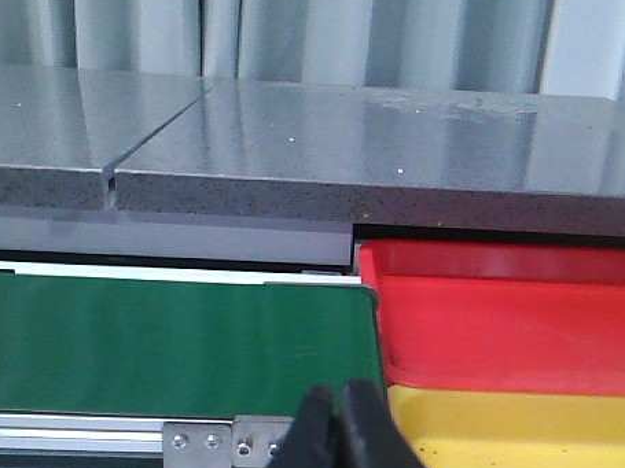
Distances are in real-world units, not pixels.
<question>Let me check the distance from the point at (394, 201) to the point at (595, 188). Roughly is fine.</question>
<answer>~0.19 metres</answer>
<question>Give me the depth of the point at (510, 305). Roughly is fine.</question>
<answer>~0.59 metres</answer>
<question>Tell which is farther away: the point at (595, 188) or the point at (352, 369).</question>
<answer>The point at (595, 188)</answer>
